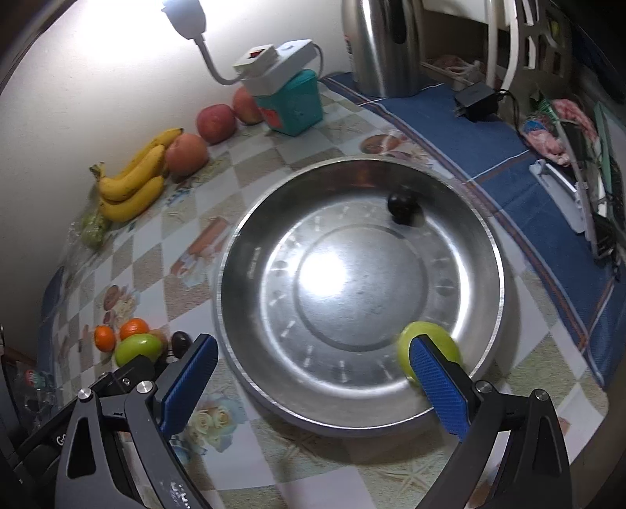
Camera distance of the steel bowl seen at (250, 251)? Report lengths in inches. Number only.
8.5
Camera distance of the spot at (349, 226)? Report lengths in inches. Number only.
8.7
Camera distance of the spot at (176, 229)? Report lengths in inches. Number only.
11.2
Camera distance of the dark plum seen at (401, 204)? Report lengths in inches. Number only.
7.6
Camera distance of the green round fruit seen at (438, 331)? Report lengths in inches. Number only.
5.3
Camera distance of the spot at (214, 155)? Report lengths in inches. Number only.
13.6
